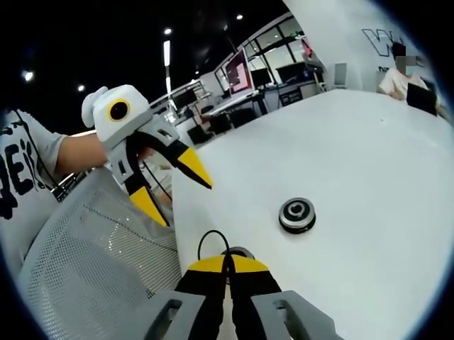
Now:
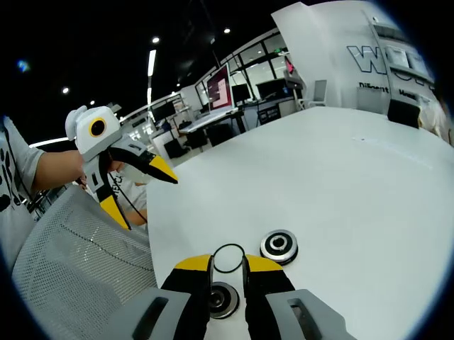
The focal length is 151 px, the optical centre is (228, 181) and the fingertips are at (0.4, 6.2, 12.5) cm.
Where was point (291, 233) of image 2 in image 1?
[308, 201]
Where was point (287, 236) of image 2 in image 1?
[305, 203]
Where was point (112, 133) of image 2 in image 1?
[138, 115]
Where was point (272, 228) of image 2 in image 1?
[290, 197]
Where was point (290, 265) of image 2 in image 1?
[306, 234]
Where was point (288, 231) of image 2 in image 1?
[305, 199]
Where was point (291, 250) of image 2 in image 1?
[308, 216]
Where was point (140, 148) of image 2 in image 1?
[170, 135]
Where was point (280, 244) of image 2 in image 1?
[298, 210]
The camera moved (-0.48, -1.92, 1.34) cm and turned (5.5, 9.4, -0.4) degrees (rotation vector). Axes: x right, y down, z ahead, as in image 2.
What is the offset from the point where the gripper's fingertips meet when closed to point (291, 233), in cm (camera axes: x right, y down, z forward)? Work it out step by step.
Same point in image 1: (308, 201)
Lens distortion: too large to triangulate
Estimated depth ≈ 15.3 cm
Right of the camera ≈ 7.1 cm
Down from the camera ≈ 5.8 cm
From the fingertips = (right, down, depth) − fingertips = (7.1, 5.8, 15.3) − (0.4, 6.2, 12.5) = (6.7, -0.4, 2.8) cm
Is that point where the fingertips would close? no
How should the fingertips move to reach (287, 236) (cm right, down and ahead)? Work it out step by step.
Same point in image 1: (305, 203)
Lens distortion: too large to triangulate
Estimated depth ≈ 15.1 cm
Right of the camera ≈ 6.6 cm
Down from the camera ≈ 6.0 cm
From the fingertips = (right, down, depth) − fingertips = (6.6, 6.0, 15.1) − (0.4, 6.2, 12.5) = (6.2, -0.2, 2.6) cm
Is that point where the fingertips would close? no
